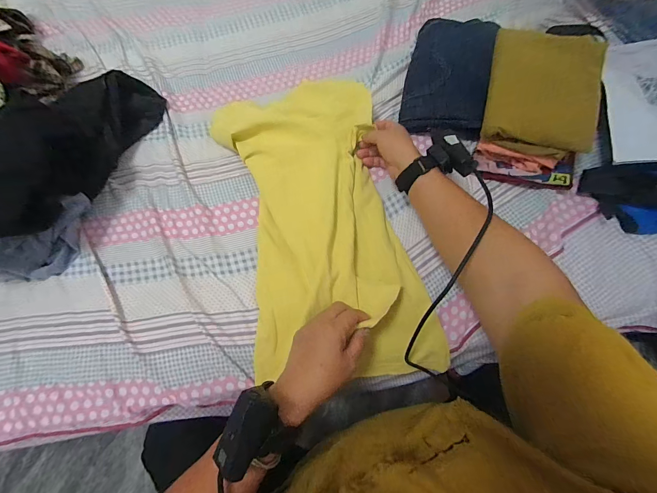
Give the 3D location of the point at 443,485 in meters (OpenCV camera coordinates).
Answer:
(0.096, 0.199, 0.252)

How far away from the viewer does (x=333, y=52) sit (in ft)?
2.130

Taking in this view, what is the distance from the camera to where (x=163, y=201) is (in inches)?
19.98

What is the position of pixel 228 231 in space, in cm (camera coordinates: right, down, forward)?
(-16.2, -2.4, 48.9)

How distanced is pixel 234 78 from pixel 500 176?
1.784 feet

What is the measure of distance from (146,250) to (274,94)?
374 millimetres

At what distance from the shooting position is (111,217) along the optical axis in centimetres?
50.2

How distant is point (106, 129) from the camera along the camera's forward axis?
0.504 metres

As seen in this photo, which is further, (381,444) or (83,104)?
(83,104)

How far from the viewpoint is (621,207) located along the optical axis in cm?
44.5

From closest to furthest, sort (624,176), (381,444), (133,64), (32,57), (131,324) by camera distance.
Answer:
1. (381,444)
2. (131,324)
3. (624,176)
4. (32,57)
5. (133,64)

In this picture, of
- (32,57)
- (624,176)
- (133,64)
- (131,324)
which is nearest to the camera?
(131,324)

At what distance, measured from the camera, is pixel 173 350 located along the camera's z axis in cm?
41.3

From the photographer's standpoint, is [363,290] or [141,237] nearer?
[363,290]

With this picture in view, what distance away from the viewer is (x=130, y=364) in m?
0.406

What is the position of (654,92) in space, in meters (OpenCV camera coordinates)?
(0.502, -0.237, 0.466)

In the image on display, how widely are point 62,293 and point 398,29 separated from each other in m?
0.805

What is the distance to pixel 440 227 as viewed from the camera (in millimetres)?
370

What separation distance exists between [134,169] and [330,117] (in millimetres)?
361

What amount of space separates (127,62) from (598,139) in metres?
0.915

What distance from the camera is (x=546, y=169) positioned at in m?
0.462

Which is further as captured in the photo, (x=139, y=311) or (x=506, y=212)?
(x=506, y=212)

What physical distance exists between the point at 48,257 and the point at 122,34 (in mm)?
537
